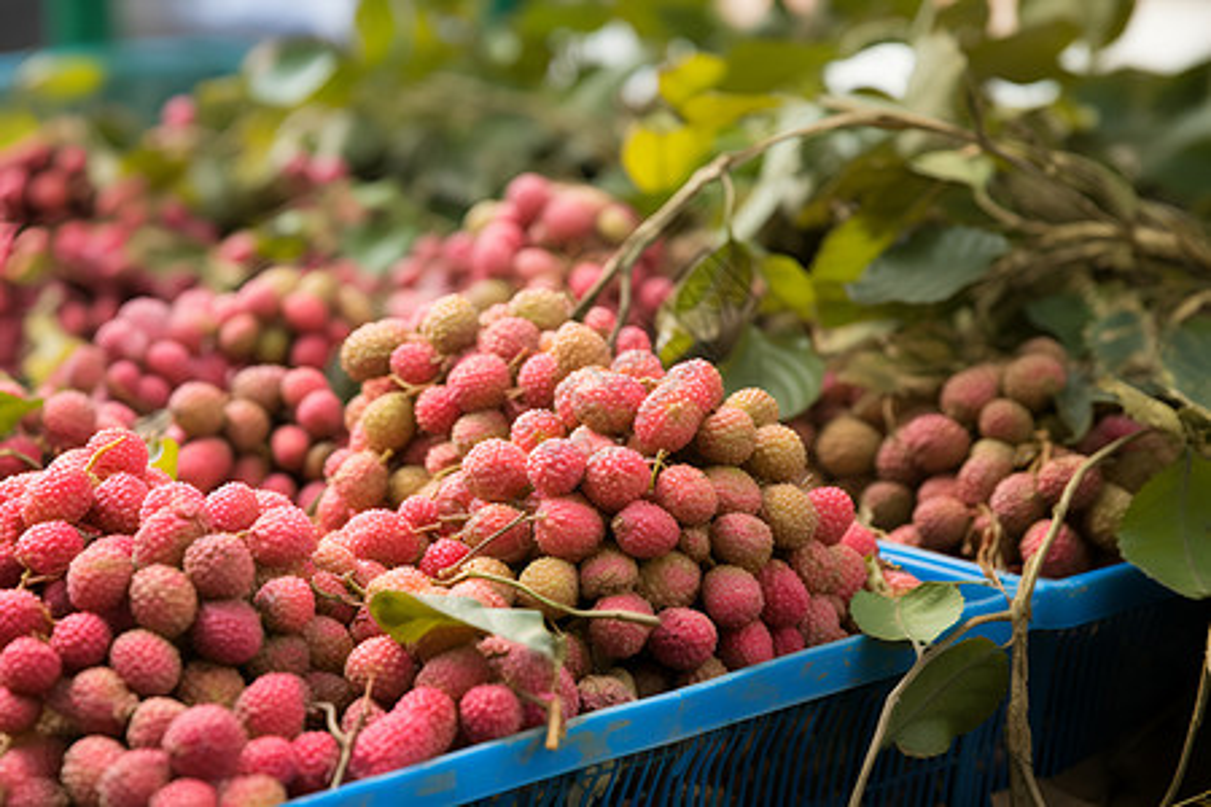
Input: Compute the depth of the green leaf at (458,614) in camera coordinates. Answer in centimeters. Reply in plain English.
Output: Measured from the camera, the green leaf at (458,614) is 91.1 centimeters away.
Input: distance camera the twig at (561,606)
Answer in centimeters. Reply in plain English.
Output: Along the camera's viewing axis, the twig at (561,606) is 93.4 centimeters out.
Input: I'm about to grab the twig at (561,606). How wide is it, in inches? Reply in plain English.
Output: Width-wise, the twig at (561,606) comes in at 0.1 inches.
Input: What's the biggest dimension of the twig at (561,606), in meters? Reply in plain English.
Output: The actual length of the twig at (561,606) is close to 0.096 meters.
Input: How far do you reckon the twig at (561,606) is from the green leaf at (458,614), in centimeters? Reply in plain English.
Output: The vector from the twig at (561,606) to the green leaf at (458,614) has a length of 5.2 centimeters.
